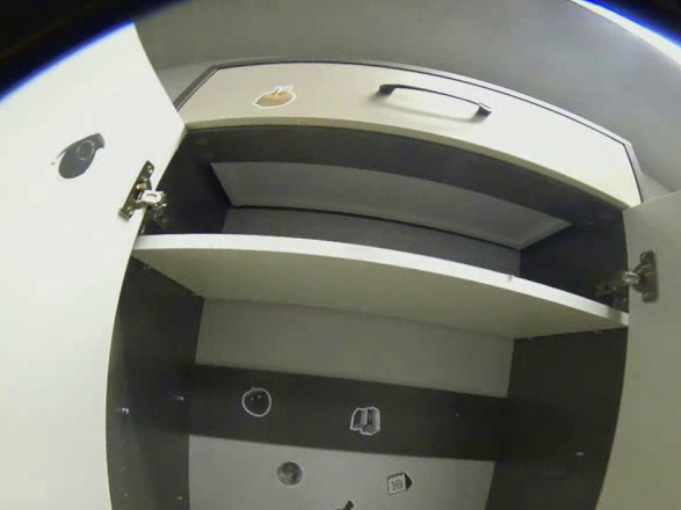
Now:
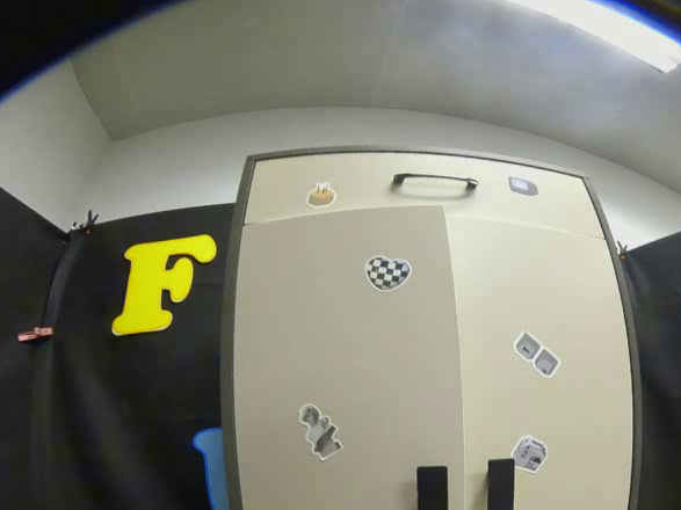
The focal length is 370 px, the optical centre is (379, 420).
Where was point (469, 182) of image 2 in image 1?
[480, 107]
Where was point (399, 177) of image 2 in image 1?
[387, 88]
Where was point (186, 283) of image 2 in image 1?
hidden
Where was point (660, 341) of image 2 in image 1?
hidden
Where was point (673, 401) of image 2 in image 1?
hidden
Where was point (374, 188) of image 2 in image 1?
[349, 95]
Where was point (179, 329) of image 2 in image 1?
hidden
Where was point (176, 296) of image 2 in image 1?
hidden
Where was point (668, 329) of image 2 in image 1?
hidden
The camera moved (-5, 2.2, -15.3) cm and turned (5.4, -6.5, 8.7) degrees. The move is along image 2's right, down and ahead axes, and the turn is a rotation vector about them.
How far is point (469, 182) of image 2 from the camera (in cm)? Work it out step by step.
Match in image 1: (480, 107)
Lens distortion: too large to triangulate
Depth by eye ≈ 41.7 cm
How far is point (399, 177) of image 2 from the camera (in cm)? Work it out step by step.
Match in image 1: (387, 88)
Lens distortion: too large to triangulate
Depth by eye ≈ 41.2 cm
